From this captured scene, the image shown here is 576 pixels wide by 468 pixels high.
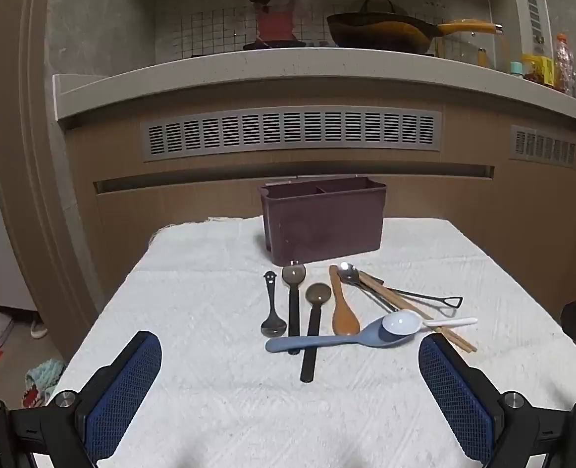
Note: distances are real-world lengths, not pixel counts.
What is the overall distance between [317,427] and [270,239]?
30.6 cm

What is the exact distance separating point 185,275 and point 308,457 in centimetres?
31.1

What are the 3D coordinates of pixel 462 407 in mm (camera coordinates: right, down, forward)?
(52, 51, 69)

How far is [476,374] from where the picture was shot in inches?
2.87

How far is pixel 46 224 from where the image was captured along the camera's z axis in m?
0.466

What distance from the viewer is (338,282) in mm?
385

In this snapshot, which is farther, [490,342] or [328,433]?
[490,342]

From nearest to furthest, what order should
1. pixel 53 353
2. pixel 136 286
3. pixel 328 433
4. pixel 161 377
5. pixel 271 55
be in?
pixel 328 433, pixel 161 377, pixel 136 286, pixel 271 55, pixel 53 353

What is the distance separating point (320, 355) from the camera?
27.9 cm

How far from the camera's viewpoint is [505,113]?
0.496 m

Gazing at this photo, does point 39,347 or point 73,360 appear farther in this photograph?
point 39,347

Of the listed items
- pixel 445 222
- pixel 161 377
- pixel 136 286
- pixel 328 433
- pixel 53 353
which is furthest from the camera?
pixel 53 353

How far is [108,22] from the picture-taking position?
587 mm

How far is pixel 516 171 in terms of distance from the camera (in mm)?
545

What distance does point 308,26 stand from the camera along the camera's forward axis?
907 millimetres

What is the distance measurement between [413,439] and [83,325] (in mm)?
688

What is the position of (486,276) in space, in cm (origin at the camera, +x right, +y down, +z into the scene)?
(29.2, 6.1, 37.8)

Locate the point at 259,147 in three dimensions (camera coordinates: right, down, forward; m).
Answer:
(-0.051, -0.158, 0.540)

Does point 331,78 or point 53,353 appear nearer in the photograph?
point 331,78

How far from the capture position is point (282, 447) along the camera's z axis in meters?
0.187

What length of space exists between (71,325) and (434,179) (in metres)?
0.865

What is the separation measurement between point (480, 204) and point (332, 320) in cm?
48.1

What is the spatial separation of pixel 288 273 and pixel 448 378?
1.075 ft
